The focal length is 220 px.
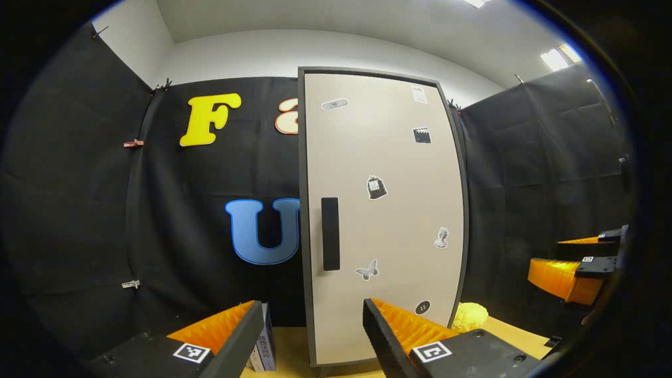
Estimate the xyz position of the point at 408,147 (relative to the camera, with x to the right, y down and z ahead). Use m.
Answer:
(0.161, -0.104, 0.441)

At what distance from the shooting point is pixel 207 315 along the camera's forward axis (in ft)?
2.204

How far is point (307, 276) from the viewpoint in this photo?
381 millimetres

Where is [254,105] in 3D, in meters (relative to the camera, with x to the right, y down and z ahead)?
(-0.374, -0.459, 0.889)

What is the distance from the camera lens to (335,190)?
1.332ft

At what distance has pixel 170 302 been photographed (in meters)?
0.615

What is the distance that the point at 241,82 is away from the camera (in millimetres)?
894

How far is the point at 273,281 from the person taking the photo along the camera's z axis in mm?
769

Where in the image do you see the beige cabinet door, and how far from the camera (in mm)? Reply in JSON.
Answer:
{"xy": [384, 227], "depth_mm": 408}

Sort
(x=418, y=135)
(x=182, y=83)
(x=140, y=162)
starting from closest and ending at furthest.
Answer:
(x=418, y=135)
(x=140, y=162)
(x=182, y=83)

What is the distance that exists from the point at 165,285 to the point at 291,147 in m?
0.920

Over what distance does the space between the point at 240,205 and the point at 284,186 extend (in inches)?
7.90

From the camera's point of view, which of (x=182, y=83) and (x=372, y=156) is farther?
(x=182, y=83)

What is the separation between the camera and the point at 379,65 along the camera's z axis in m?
1.084

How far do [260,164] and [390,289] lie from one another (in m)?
0.717

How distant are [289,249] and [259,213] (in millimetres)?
203

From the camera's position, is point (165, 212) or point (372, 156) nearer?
point (372, 156)

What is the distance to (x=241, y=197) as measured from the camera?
794 millimetres
